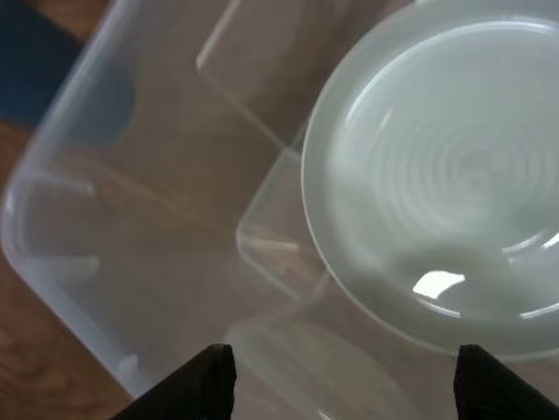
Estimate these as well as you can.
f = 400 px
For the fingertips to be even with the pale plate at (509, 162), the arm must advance 14.6 centimetres.
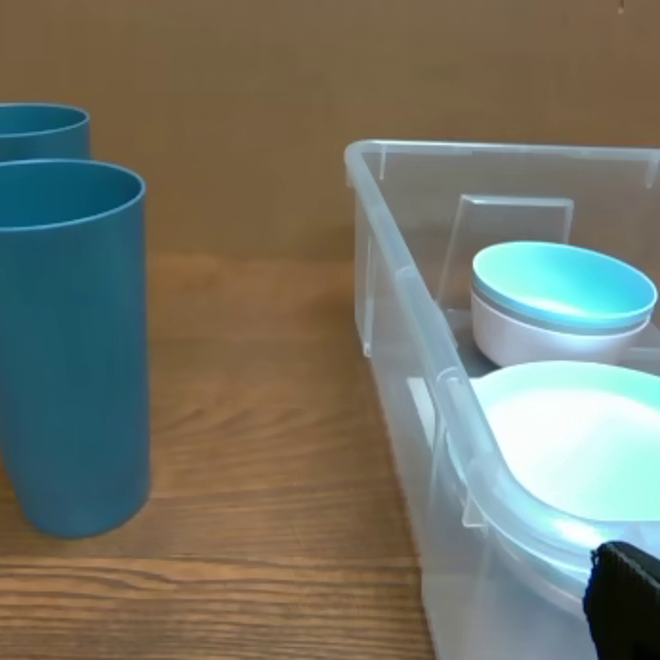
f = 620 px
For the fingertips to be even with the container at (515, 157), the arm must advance 37.5 centimetres.
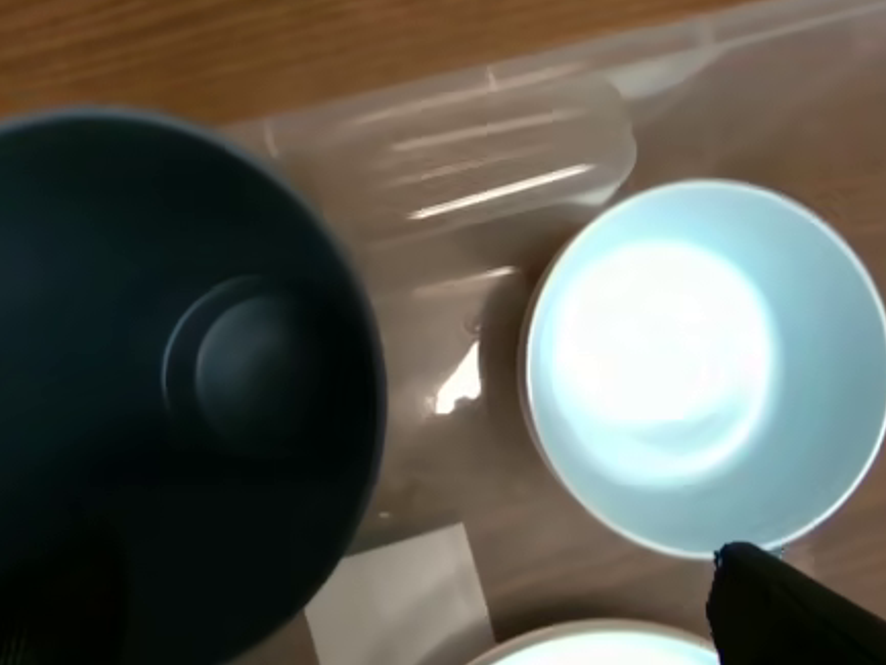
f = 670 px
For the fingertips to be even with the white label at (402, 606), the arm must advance 12.5 centimetres.
